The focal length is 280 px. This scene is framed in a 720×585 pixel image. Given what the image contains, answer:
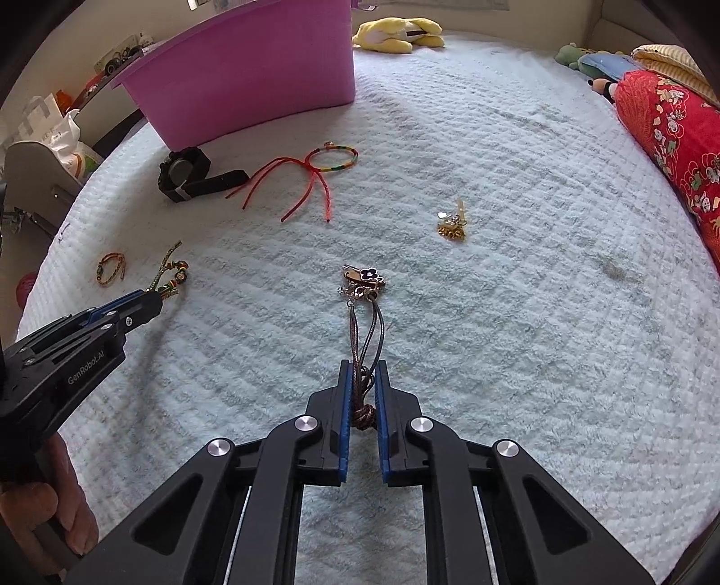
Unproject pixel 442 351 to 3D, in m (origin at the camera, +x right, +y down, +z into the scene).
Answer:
(0.043, 0.023, 0.142)

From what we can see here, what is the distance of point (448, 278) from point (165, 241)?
10.13 inches

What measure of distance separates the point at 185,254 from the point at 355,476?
0.215 m

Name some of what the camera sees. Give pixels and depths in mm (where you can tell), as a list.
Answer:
- cord necklace [366,333]
- bed [518,315]: 144 mm

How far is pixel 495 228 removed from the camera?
0.571 ft

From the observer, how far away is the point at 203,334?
165 millimetres

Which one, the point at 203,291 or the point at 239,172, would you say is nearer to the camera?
the point at 203,291

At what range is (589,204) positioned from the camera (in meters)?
0.178

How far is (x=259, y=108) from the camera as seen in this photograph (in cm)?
28.6

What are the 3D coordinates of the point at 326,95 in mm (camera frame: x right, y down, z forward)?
(-46, -281, 287)

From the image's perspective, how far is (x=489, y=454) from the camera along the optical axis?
0.065 m

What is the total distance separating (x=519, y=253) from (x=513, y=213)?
0.039m

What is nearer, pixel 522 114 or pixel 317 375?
pixel 317 375

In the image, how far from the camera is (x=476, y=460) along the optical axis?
65 mm

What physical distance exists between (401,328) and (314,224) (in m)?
0.100

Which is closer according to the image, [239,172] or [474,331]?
[474,331]

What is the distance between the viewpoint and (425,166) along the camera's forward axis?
0.693ft

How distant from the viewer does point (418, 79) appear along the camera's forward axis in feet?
1.080
